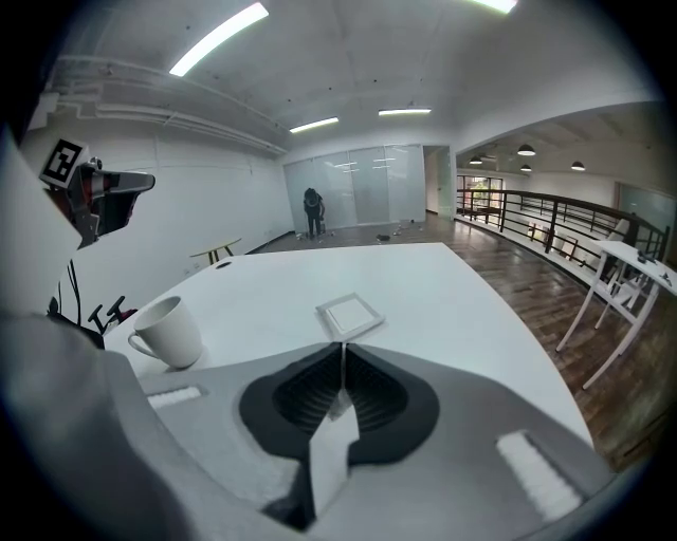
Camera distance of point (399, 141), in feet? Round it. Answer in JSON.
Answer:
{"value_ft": 11}
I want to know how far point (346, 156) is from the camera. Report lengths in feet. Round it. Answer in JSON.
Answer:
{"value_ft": 12}
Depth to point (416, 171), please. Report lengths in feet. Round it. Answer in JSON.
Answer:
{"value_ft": 12}
